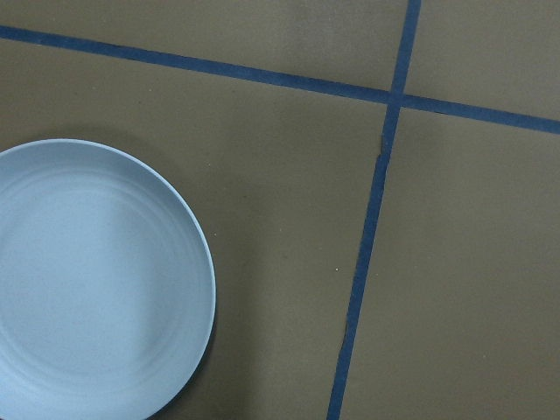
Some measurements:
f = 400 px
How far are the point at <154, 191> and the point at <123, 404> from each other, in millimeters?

About 176 mm.

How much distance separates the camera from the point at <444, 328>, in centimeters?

About 32.8 cm.

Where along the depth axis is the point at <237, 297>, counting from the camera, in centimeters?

About 33.3 cm.

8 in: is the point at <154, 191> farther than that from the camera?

Yes.

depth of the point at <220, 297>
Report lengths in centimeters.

About 33.4 cm.

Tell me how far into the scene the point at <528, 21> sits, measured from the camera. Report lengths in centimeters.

About 31.3 cm.

